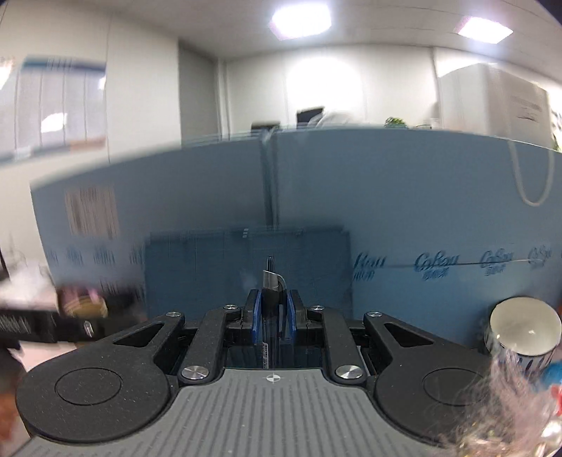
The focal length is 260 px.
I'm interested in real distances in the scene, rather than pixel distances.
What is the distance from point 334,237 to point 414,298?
0.12 meters

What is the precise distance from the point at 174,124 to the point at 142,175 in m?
2.94

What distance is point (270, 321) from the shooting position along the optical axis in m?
0.12

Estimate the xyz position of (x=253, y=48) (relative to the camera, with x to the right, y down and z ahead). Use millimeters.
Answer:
(-262, -2753, 3188)

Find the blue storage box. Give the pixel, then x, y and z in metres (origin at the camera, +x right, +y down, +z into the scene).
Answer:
(246, 267), at (-0.022, 0.030, 0.237)

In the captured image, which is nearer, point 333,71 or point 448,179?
point 448,179

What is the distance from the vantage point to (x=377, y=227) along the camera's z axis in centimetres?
23.8

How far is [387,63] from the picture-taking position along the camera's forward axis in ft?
9.43

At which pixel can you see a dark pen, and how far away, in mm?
(272, 281), 122 mm

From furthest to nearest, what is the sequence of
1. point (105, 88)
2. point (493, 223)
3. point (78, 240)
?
point (105, 88) > point (78, 240) > point (493, 223)

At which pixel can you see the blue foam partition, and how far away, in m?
(404, 197), 0.224 m

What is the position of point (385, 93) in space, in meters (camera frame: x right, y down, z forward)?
(1.592, -1.953, 3.022)

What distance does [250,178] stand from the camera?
0.901ft

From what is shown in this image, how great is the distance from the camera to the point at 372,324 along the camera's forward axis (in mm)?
78

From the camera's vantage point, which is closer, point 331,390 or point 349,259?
point 331,390

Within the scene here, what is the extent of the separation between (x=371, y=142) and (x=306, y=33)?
142.33 inches

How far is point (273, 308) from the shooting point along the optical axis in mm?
117

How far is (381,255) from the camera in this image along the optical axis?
244mm

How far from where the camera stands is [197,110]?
3.18 meters

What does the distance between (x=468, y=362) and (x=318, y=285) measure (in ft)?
0.59

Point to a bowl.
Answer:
[523,330]
